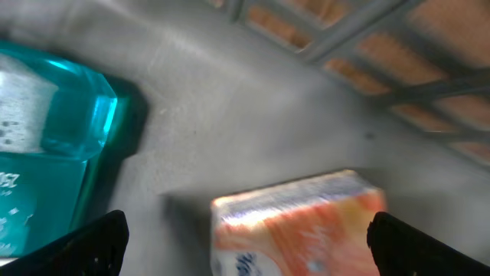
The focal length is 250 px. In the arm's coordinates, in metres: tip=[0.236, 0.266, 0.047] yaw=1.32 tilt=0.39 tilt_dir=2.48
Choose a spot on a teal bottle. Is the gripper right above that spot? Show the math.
Teal bottle: at (58, 100)
Going straight down, the gripper lands at: (240, 217)
Error right in the image ≈ -0.063 m
Error up in the image ≈ 0.047 m
Image right, in the arm's axes = (cos(yaw), sin(yaw)) = (cos(1.32), sin(1.32)) = (0.248, 0.969)
Image up, in the arm's axes = (-sin(yaw), cos(yaw)) = (-0.969, 0.248)
Move = error right · image right + error up · image up = -0.063 · (0.248, 0.969) + 0.047 · (-0.969, 0.248) = (-0.061, -0.049) m
New position = tip + move = (0.236, 0.266) + (-0.061, -0.049) = (0.175, 0.217) m
Distance to move = √((-0.061)² + (-0.049)²) = 0.078 m
Lined up (within 0.02 m)? 0.078 ≥ 0.02, so no
